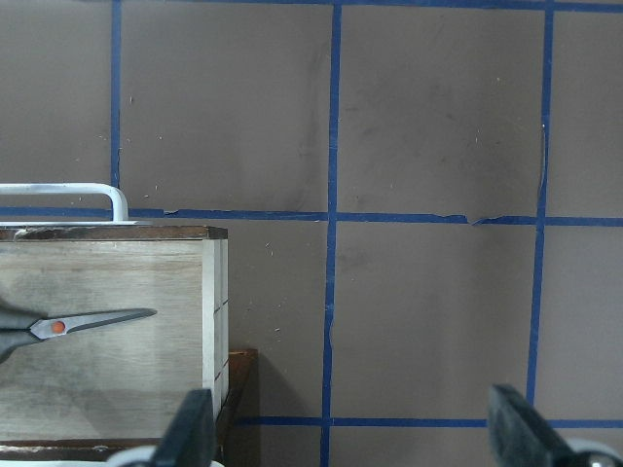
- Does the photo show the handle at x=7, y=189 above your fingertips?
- Yes.
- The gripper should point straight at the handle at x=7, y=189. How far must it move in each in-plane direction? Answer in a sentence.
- The planar move that aligns the end effector with the handle at x=7, y=189 is 0.258 meters to the left and 0.073 meters up.
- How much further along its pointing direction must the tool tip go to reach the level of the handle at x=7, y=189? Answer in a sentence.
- Projected onto the approach axis, the distance from the fingertips to the handle at x=7, y=189 comes to 0.205 meters.
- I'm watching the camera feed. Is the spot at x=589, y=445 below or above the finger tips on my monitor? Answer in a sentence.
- The spot at x=589, y=445 appears below the finger tips in the camera image.
